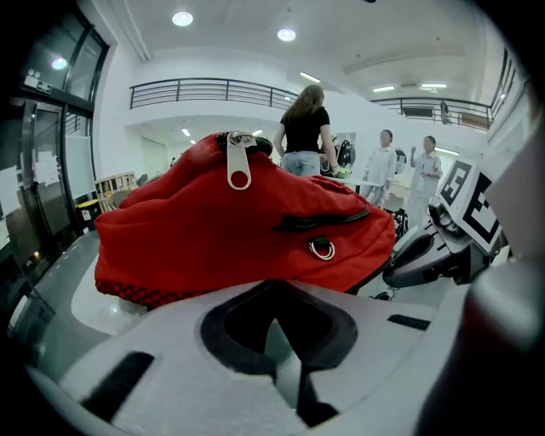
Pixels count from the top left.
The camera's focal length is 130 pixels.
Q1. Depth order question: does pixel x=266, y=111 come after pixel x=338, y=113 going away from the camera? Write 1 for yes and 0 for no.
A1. 1

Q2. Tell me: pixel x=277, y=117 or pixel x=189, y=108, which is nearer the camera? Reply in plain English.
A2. Pixel x=189, y=108, I think.

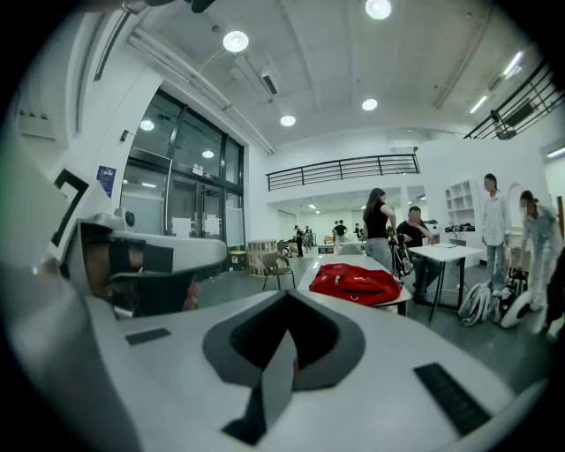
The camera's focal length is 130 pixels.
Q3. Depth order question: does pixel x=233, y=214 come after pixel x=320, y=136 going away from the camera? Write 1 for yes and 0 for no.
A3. 0

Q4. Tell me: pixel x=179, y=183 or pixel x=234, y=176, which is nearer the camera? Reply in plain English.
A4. Pixel x=179, y=183, I think.

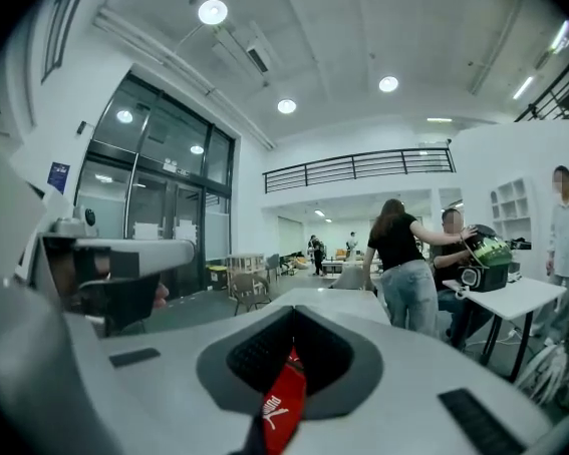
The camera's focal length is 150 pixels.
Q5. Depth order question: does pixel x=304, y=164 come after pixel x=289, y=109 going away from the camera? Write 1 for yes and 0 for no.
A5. 1

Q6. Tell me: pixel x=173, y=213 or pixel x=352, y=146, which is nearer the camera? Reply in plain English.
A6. Pixel x=173, y=213, I think.

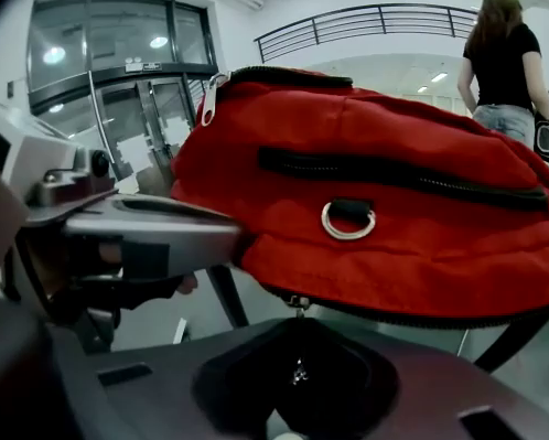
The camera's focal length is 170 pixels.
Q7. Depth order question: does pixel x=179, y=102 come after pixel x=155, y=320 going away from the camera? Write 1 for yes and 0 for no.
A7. 1

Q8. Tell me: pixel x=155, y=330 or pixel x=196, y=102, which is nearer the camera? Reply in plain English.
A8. Pixel x=155, y=330, I think.

